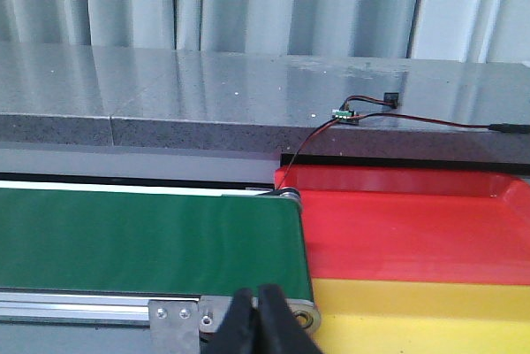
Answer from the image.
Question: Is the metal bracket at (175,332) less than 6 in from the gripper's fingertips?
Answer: No

